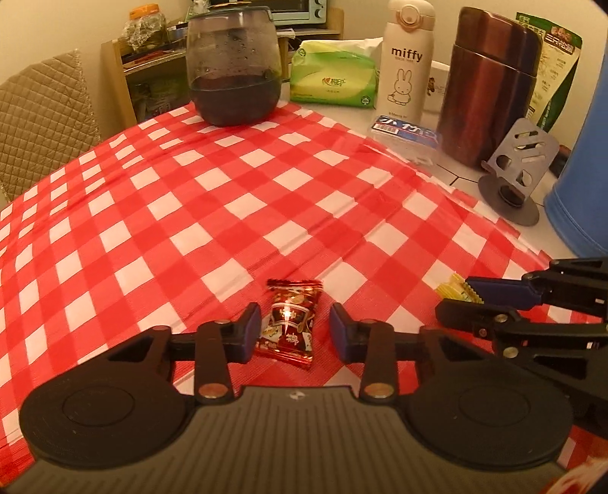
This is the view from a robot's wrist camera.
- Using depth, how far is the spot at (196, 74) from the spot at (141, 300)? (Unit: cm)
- My estimate is 28.0 centimetres.
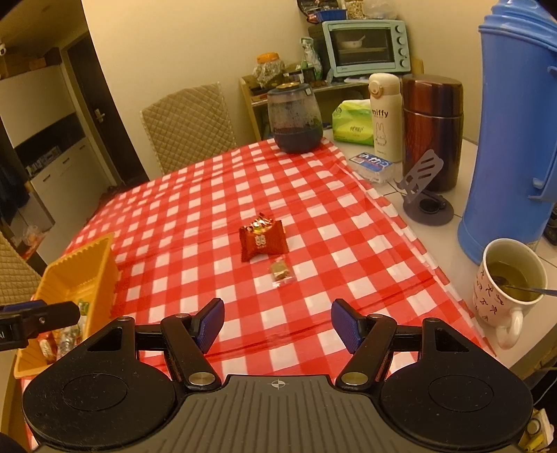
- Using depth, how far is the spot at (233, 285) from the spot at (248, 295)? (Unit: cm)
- My estimate is 3.2 centimetres.
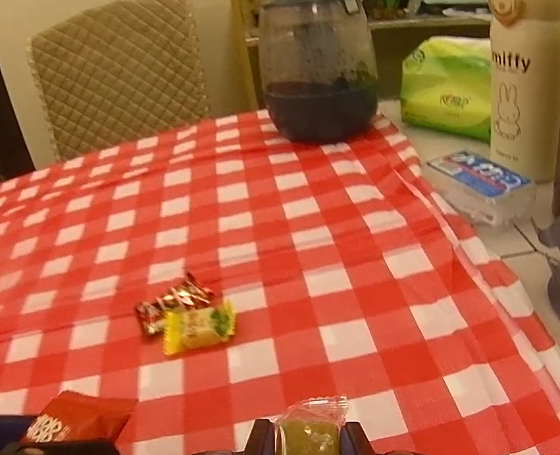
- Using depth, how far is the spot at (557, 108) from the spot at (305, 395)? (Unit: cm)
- My estimate is 32.4 centimetres.
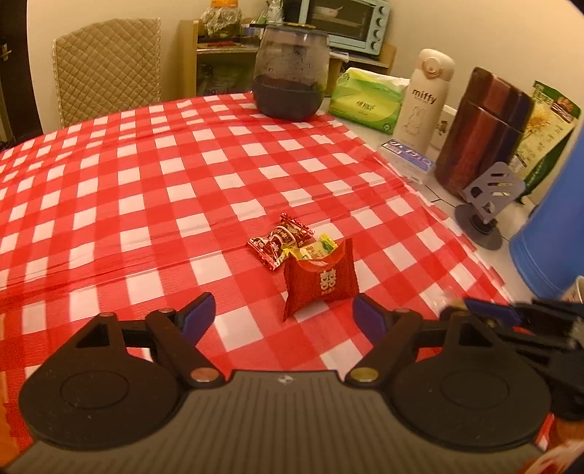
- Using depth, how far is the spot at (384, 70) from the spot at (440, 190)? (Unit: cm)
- My estimate is 106.3 centimetres.
